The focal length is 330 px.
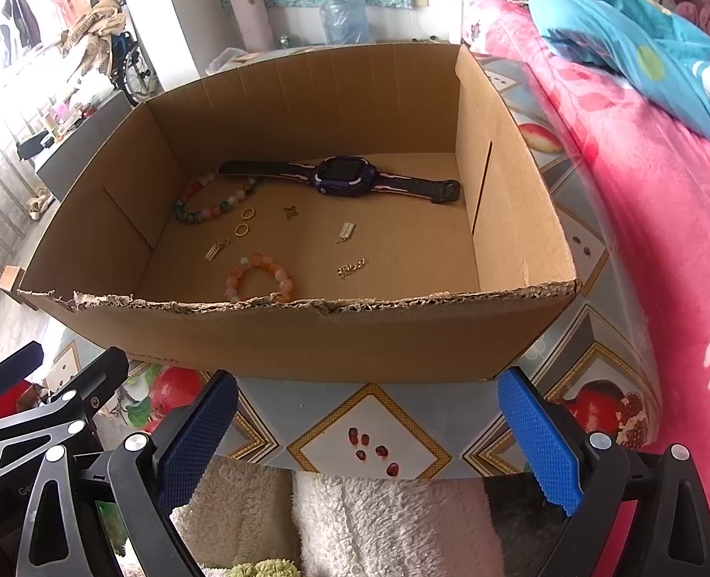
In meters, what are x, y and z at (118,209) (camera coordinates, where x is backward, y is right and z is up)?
(-0.221, -0.205, 0.067)

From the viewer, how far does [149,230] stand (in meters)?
0.264

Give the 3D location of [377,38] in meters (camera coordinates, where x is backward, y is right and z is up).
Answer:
(-1.671, 0.122, 1.629)

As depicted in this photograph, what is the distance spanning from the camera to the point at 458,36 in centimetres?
145.3

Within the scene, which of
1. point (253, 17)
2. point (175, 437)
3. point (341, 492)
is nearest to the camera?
point (175, 437)

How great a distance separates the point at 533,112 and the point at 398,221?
0.813 feet

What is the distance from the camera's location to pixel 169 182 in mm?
286

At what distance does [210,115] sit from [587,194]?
361mm

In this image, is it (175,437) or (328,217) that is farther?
(328,217)

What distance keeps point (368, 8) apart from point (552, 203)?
2196 mm

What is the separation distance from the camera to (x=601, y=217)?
0.225m

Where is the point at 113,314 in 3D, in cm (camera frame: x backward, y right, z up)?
(-11.8, -10.9, -1.2)

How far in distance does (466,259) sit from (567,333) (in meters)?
0.089

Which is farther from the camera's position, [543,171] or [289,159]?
[289,159]

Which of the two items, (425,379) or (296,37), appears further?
(296,37)

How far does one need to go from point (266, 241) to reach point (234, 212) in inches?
2.17

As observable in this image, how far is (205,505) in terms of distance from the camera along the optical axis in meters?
0.179

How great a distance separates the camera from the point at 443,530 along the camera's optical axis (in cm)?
15.5

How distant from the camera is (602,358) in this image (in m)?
0.166

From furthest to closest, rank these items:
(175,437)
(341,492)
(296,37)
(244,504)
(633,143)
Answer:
(296,37), (633,143), (244,504), (341,492), (175,437)

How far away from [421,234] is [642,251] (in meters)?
0.206

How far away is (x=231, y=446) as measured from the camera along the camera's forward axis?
177 mm

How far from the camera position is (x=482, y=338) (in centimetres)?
11.2
